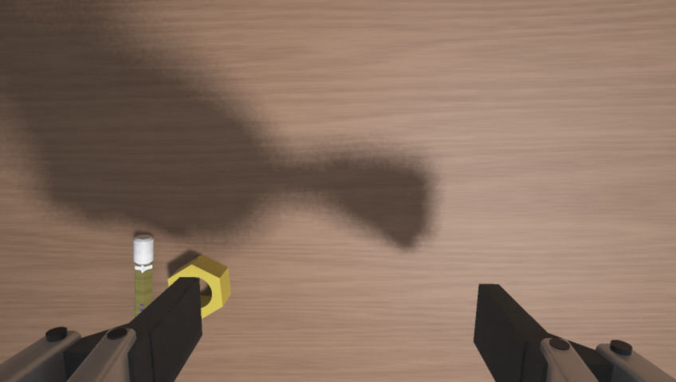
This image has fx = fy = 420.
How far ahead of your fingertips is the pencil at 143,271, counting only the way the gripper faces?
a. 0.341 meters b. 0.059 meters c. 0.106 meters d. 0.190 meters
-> b
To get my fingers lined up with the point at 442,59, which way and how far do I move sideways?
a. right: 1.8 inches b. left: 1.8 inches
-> a
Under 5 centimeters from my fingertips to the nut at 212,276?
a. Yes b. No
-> b
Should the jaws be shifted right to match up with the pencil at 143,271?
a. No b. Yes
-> a
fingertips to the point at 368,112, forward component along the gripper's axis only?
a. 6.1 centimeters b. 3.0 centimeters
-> a
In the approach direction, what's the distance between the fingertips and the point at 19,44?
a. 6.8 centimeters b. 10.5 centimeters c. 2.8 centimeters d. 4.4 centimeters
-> a
